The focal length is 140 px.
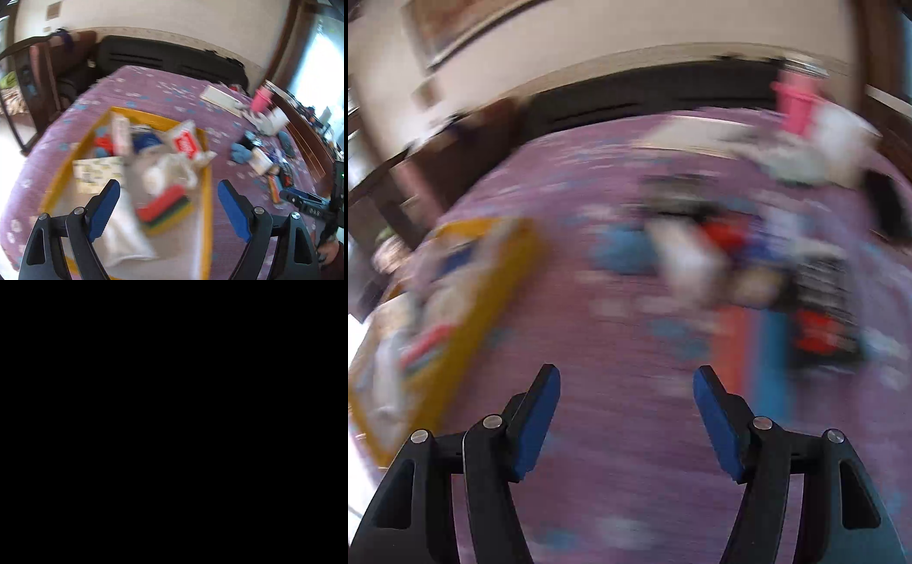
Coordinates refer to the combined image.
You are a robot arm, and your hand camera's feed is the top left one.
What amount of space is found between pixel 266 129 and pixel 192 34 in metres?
1.490

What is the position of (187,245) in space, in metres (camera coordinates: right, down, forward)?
(0.024, 0.158, 0.170)

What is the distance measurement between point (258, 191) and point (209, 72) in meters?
1.490

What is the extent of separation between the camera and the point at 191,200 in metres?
0.218

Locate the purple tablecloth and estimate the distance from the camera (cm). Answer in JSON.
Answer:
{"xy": [147, 88], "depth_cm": 50.6}

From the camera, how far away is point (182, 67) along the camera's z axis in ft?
4.603

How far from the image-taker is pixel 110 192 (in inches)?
3.47

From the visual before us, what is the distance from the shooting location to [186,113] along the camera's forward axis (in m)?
0.425

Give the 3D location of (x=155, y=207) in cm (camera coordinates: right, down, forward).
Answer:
(-2.3, 9.6, 18.5)

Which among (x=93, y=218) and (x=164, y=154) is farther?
(x=164, y=154)

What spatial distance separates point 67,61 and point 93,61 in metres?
0.398

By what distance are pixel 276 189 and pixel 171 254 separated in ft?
0.988

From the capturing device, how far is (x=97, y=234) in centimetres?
5.9

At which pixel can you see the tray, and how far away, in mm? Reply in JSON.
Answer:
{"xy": [207, 195], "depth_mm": 212}

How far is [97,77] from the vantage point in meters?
1.246

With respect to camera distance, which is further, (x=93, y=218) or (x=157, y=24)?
(x=157, y=24)

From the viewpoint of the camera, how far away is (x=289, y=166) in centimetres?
32.2

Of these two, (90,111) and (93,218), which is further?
(90,111)

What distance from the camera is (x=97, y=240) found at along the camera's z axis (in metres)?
0.140
